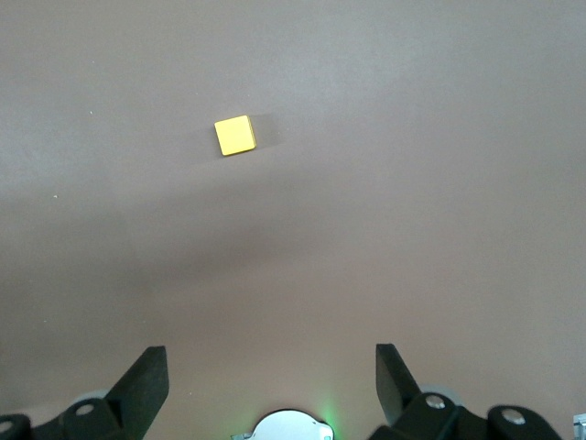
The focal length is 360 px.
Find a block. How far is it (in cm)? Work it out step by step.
Location: (234, 132)
Opposite edges: (231, 118), (239, 152)
Size in the image = sqrt((239 - 231)**2 + (152 - 118)**2) = 35 px
True size ~ 5.1 cm
Distance from the camera = focal length * true size / size in the image = 360 * 5.1 / 35 = 52.5 cm
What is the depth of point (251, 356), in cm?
68.5
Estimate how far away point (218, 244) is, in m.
0.62
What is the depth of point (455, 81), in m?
0.57
